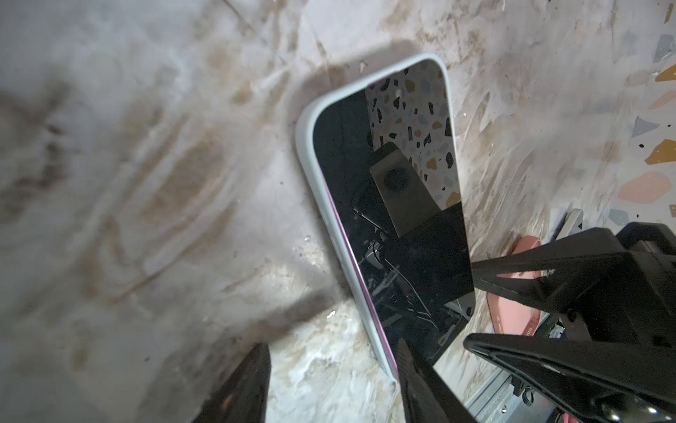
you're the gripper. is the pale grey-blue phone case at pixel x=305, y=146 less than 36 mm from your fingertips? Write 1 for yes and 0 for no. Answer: 0
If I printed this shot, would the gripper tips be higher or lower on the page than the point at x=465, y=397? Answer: higher
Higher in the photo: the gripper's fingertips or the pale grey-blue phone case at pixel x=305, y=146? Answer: the pale grey-blue phone case at pixel x=305, y=146
